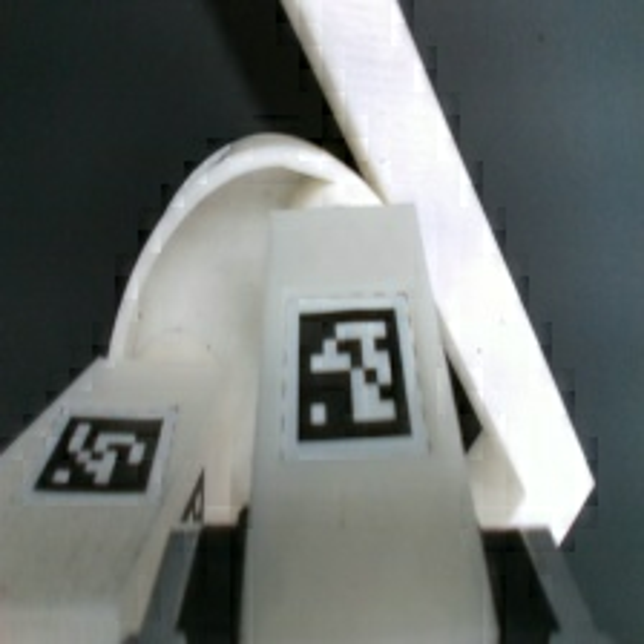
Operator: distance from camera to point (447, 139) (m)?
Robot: Around 0.129 m
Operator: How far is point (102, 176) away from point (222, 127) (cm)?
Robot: Around 3.9 cm
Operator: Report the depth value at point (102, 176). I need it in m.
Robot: Around 0.144 m
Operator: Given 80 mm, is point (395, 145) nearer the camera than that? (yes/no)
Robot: No
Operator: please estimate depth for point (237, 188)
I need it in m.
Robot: Around 0.135 m
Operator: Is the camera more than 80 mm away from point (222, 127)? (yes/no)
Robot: Yes
